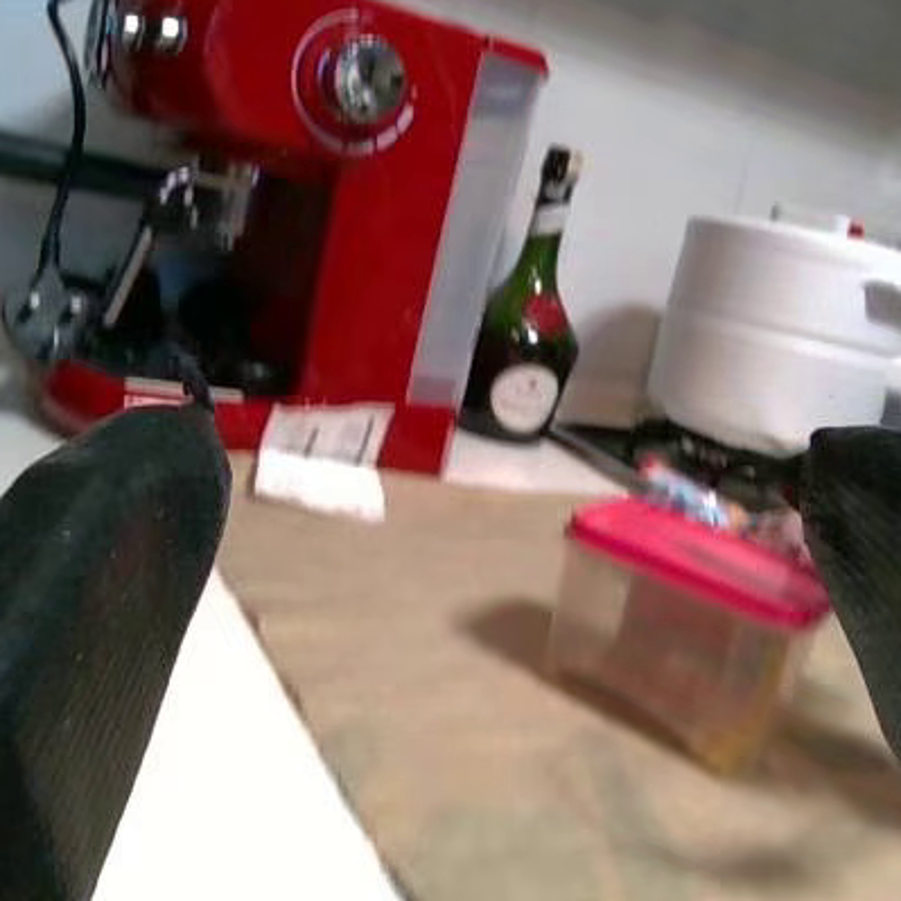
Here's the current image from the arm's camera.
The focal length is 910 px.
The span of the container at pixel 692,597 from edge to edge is 8.6 centimetres.
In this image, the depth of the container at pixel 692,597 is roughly 31.0 centimetres.
